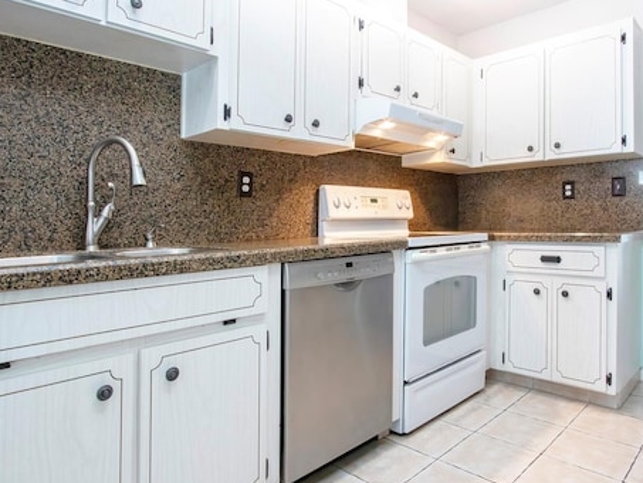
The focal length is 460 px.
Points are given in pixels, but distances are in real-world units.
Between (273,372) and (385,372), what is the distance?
2.03ft

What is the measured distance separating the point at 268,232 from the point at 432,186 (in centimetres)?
157

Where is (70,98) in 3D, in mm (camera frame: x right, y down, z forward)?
(-894, -508, 1702)

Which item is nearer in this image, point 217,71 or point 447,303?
point 217,71

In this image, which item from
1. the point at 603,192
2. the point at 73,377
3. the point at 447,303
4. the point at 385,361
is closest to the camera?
the point at 73,377

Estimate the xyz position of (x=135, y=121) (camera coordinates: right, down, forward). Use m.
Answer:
(-0.73, -0.47, 1.87)

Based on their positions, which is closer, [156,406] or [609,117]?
[156,406]

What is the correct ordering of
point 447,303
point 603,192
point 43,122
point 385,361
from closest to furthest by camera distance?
point 43,122, point 385,361, point 447,303, point 603,192

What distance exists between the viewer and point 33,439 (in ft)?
3.41

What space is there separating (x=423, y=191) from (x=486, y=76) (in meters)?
0.86

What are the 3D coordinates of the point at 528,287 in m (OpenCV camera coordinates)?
(1.22, 0.27, 2.67)

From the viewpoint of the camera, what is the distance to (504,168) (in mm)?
3281

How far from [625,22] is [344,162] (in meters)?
1.75

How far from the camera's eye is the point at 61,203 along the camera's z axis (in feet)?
5.49

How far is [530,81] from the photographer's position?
9.54 feet

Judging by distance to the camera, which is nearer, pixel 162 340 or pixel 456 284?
pixel 162 340

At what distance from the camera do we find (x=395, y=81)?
251 centimetres

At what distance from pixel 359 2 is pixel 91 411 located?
7.47 ft

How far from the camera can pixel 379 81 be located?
2420 millimetres

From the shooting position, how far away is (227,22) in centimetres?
180

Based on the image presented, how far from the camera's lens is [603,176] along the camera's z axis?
293 cm

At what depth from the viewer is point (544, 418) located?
2.30 m

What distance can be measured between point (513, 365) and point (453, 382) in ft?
1.94
